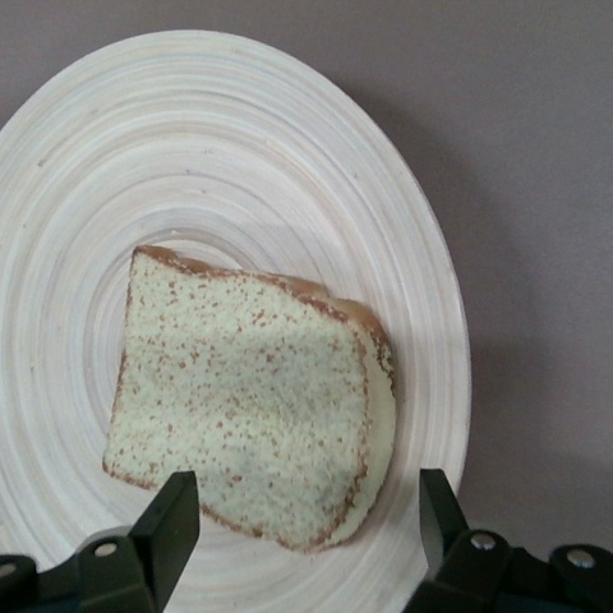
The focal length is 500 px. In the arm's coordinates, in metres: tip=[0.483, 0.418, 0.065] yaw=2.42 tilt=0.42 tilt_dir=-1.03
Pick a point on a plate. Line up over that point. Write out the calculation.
Plate: at (199, 143)
Spot straight below the gripper: (346, 459)
Error right in the image ≈ -0.073 m
Error up in the image ≈ 0.137 m
Image right, in the arm's axes = (cos(yaw), sin(yaw)) = (cos(2.42), sin(2.42)) = (-0.751, 0.661)
Image up, in the arm's axes = (-sin(yaw), cos(yaw)) = (-0.661, -0.751)
Move = error right × image right + error up × image up = -0.073 × (-0.751, 0.661) + 0.137 × (-0.661, -0.751) = (-0.036, -0.151) m
Target = tip + move = (0.483, 0.418) + (-0.036, -0.151) = (0.447, 0.267) m
Distance to move = √((-0.036)² + (-0.151)²) = 0.155 m
Lined up before the move (within 0.02 m)? 0.155 ≥ 0.02, so no
